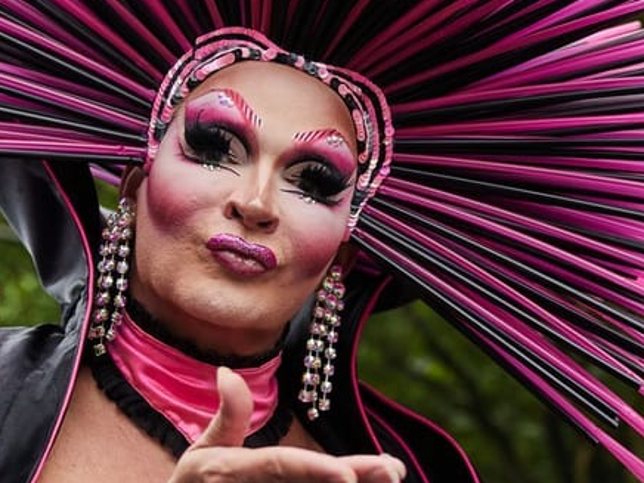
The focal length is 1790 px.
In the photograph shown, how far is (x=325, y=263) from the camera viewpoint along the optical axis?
2.26 meters

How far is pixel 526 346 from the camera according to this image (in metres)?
2.39

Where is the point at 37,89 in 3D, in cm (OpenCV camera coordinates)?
(-36, -19, 231)

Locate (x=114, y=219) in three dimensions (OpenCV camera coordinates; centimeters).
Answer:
(-27, -3, 233)

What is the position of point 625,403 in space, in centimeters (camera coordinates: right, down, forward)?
(40, 22, 236)

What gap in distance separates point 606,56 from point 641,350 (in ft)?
1.29

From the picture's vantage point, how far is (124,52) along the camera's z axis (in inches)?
90.8

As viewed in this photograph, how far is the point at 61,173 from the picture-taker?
2410 mm

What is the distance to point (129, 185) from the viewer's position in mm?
2375

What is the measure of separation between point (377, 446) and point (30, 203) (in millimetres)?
584

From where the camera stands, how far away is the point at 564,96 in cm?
235

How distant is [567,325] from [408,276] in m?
0.22

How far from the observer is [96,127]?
2324 mm

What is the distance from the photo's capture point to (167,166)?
2.20m

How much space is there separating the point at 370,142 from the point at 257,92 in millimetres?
171

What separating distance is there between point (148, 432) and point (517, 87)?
25.7 inches

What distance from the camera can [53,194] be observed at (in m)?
2.50

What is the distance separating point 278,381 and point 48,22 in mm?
566
